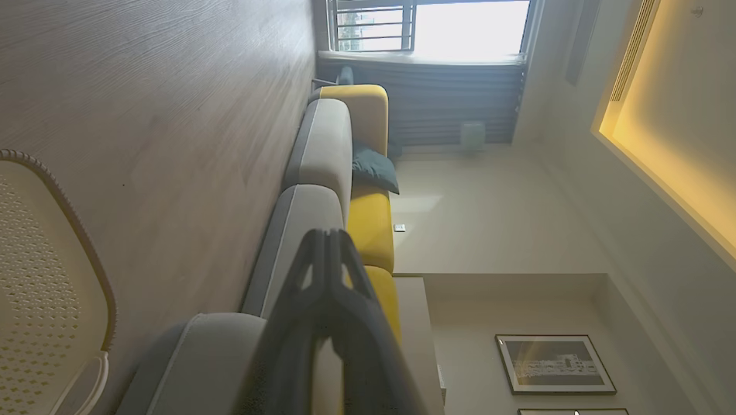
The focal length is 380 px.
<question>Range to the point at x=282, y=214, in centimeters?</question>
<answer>Around 175.7cm.</answer>
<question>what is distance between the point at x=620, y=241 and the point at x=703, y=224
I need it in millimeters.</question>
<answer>Around 578mm.</answer>
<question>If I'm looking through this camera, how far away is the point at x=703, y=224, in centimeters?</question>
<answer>Around 238.8cm.</answer>
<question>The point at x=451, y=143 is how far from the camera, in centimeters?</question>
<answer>Around 407.2cm.</answer>
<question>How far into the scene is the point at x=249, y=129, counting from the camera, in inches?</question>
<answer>Around 60.9in.</answer>
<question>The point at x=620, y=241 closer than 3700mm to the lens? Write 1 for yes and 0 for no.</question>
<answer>1</answer>
